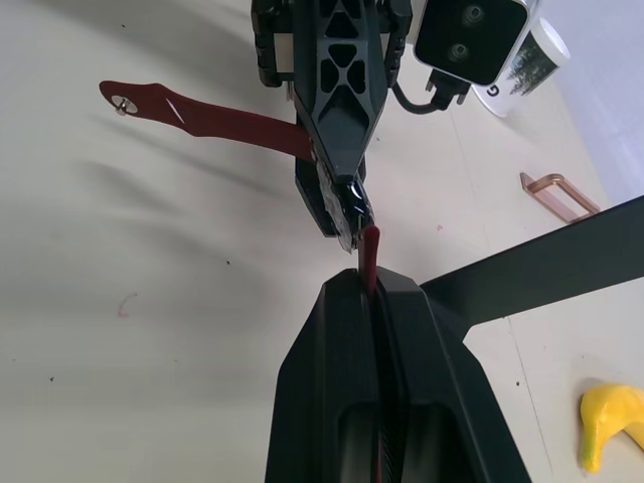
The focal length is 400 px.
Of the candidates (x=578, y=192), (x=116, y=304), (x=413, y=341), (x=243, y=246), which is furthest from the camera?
(x=578, y=192)

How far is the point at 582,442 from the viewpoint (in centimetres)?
29.9

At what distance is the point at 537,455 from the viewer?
0.857 ft

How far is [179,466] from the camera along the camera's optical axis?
5.39 inches

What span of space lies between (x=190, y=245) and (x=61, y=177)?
5.6cm

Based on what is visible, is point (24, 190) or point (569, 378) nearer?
point (24, 190)

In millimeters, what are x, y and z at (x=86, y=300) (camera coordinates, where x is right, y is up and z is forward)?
(-85, -22, 142)

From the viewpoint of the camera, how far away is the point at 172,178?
0.184 metres

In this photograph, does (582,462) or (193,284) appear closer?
(193,284)

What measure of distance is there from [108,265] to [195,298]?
0.036m

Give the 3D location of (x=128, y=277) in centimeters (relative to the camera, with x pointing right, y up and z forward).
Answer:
(-7.5, -1.5, 15.4)

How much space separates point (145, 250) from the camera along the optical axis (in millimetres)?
163

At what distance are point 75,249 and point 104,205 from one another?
0.022m

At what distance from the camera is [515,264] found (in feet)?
0.622

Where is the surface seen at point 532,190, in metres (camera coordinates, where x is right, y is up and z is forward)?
(0.240, 0.054, 0.449)

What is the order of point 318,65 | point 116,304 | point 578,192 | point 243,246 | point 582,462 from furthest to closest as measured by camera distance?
point 578,192 → point 582,462 → point 243,246 → point 116,304 → point 318,65

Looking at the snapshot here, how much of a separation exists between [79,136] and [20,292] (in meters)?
0.070

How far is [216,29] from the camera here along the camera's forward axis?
0.246 metres

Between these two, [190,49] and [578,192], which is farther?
[578,192]

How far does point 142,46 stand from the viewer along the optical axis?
0.206 metres

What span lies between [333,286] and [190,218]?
119 millimetres

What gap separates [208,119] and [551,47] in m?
0.466

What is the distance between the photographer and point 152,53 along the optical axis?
208 millimetres
